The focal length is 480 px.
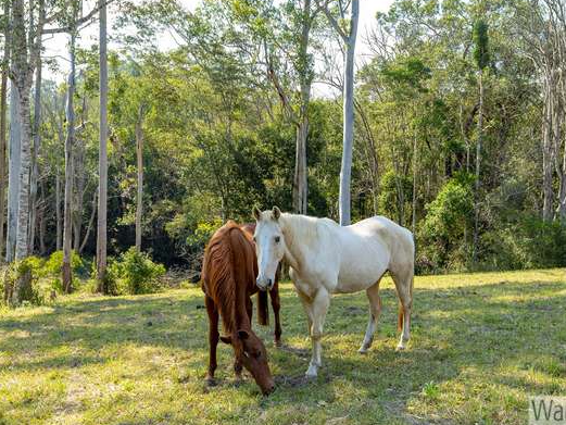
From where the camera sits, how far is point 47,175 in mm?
31309

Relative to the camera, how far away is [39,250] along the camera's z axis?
35672 millimetres

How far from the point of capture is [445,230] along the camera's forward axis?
20.5 meters

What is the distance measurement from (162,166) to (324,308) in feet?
96.0

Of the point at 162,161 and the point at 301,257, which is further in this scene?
the point at 162,161

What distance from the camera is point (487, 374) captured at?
4.64 meters

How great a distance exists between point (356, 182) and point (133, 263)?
14.7m

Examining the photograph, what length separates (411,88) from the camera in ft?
70.0

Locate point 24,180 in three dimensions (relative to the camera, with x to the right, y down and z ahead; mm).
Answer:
(-6274, -772, 11867)

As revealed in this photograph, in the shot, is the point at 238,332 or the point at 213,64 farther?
the point at 213,64

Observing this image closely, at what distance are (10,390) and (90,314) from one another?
4.75 m

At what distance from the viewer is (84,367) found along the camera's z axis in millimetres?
5750

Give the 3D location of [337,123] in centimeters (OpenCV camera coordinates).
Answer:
(289, -473, 2528)

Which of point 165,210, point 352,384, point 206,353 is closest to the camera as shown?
point 352,384

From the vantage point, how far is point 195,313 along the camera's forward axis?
29.2ft

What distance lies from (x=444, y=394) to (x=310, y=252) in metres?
1.80

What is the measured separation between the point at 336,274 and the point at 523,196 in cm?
2045

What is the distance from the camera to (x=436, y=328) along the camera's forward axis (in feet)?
21.6

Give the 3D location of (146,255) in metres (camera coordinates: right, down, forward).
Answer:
(-4.37, 1.38, 15.56)

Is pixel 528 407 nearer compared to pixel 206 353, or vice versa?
pixel 528 407

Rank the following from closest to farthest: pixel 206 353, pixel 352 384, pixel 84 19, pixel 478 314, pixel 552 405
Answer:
1. pixel 552 405
2. pixel 352 384
3. pixel 206 353
4. pixel 478 314
5. pixel 84 19

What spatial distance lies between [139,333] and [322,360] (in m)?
3.35

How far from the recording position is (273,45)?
17.9m
